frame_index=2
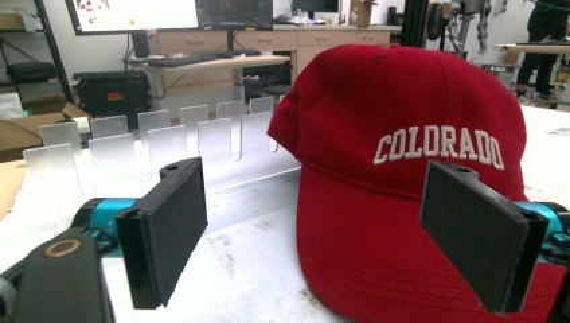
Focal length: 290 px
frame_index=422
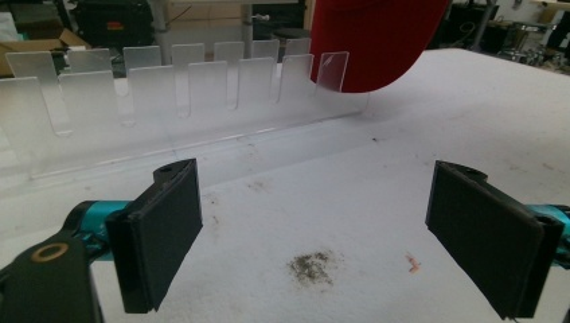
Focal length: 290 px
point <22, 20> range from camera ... 2.13 m
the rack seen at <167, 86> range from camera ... 0.21 m
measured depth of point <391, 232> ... 0.18 m
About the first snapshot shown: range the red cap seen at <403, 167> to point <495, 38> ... 3.89 m
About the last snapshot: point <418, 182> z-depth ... 0.22 m
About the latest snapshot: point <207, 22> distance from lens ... 2.37 m
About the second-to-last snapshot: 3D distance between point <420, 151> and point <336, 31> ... 3.00 m
